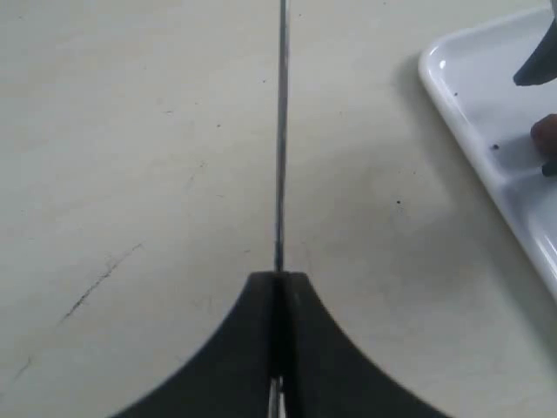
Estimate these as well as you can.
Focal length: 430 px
<question>Need the camera-distance difference: the surface at x=44, y=28 minus the surface at x=101, y=330. Roughly is fine.</question>
<answer>6 inches farther.</answer>
<question>What's the length of the vector from the surface at x=345, y=52 to the surface at x=68, y=61? Roughly is fine.</question>
<answer>Close to 10 inches.</answer>
<question>need distance the surface at x=44, y=28 to the surface at x=230, y=252
Roughly is fine.</question>
<answer>Roughly 12 inches.</answer>
<question>Can you see whether the surface at x=441, y=373 or the surface at x=352, y=206 is farther from the camera?</question>
<answer>The surface at x=352, y=206 is further away.</answer>
<question>Quick one: depth of the surface at x=68, y=61? Roughly is fine.</question>
<answer>It's about 15 inches away.</answer>
<question>What distance is the surface at x=345, y=52 from the camera at? Roughly is fine.</question>
<answer>The camera is 13 inches from the surface at x=345, y=52.</answer>
<question>Please give distance of the surface at x=352, y=206 from the surface at x=101, y=330. Roughly is fine.</question>
<answer>Looks like 7 inches.</answer>
